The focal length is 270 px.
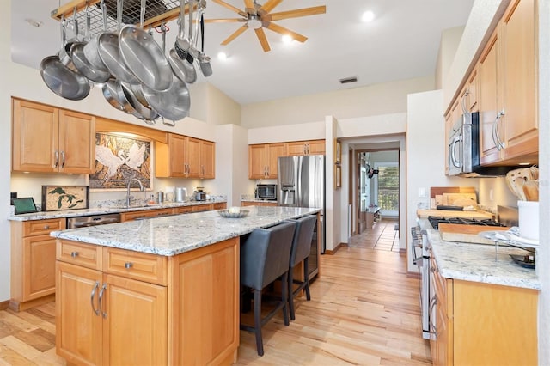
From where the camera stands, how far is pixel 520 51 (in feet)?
3.85

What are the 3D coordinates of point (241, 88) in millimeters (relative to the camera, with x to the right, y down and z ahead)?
(-729, -2021, 5750)

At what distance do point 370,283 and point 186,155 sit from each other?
12.1 ft

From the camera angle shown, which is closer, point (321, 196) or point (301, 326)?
point (301, 326)

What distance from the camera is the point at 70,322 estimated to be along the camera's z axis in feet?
5.51

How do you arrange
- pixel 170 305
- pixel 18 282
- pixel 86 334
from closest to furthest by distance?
pixel 170 305
pixel 86 334
pixel 18 282

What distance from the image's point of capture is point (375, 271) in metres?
3.86

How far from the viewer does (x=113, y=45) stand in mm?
1686

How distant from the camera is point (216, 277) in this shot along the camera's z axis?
1660 mm

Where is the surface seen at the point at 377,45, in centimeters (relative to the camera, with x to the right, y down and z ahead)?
(155, -207, 405)

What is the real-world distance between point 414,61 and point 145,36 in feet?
13.9

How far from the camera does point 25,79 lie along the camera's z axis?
2.80 m

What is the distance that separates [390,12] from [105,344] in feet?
14.1

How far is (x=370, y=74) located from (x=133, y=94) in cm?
415

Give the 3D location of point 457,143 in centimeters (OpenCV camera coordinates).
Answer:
(140, -30, 206)

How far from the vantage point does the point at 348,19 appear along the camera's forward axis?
348cm

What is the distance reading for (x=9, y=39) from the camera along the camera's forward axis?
2.76 m

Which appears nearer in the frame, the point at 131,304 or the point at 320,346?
the point at 131,304

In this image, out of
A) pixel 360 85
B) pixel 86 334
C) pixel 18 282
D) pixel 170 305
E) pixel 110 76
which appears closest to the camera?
pixel 170 305

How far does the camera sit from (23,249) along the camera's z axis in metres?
2.64

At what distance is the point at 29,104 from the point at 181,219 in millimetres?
2159

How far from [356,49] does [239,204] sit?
354 centimetres

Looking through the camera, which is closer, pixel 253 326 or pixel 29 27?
pixel 253 326
